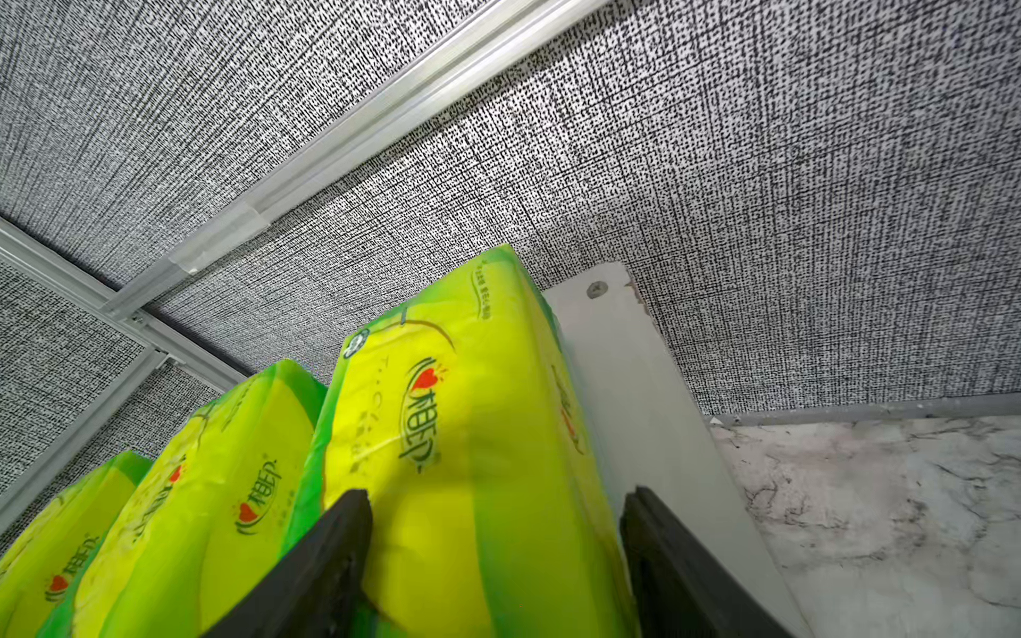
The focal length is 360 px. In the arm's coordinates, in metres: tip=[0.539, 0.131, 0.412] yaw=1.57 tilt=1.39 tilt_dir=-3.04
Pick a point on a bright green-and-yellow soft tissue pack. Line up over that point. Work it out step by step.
Bright green-and-yellow soft tissue pack: pixel (443, 397)
Where the gripper would land: (499, 513)
Offset right in the image ≈ -0.007 m
Offset up in the image ≈ 0.023 m
Image right, in the arm's axes = (cos(yaw), sin(yaw)) = (cos(1.57), sin(1.57)) = (0.001, 1.000)
Image up, in the arm's axes = (-sin(yaw), cos(yaw)) = (-1.000, 0.001)
Move = offset right * image right + offset up * image up = -0.007 * (0.001, 1.000) + 0.023 * (-1.000, 0.001) = (-0.023, -0.007) m
New position = tip + move = (0.539, 0.131) + (-0.023, -0.007) = (0.516, 0.124) m
Length of the move = sqrt((-0.023)^2 + (-0.007)^2) = 0.024 m
Lined up before the move (within 0.02 m)? 0.024 >= 0.02, so no
